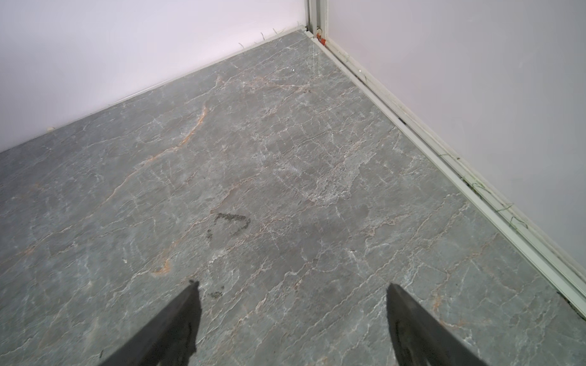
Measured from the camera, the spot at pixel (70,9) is 29 cm away.
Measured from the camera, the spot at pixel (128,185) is 28 cm away.
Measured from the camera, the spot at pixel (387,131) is 27 cm away.
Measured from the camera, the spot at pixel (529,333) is 17 cm away.
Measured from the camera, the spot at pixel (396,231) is 21 cm away.
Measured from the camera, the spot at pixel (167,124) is 33 cm away.
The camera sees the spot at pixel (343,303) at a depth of 19 cm.
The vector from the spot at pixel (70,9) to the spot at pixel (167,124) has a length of 19 cm.
